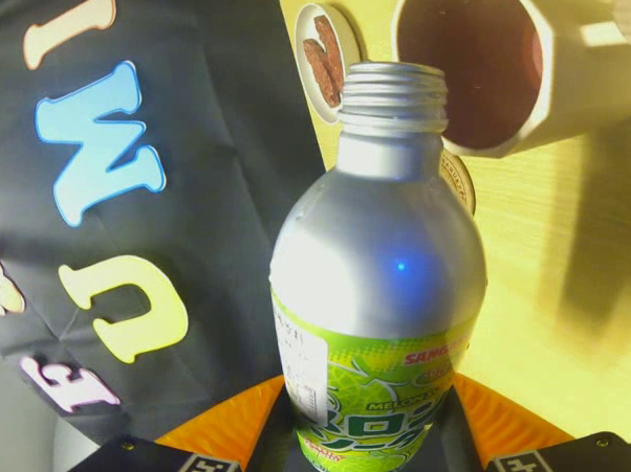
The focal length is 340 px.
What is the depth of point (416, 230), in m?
0.079
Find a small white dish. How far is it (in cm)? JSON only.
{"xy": [317, 10], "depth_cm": 33.7}
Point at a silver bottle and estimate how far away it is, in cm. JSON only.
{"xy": [377, 253], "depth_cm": 7.7}
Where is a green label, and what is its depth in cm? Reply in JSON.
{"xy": [368, 384], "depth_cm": 8.9}
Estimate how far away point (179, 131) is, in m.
0.629
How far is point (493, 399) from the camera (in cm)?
11.4
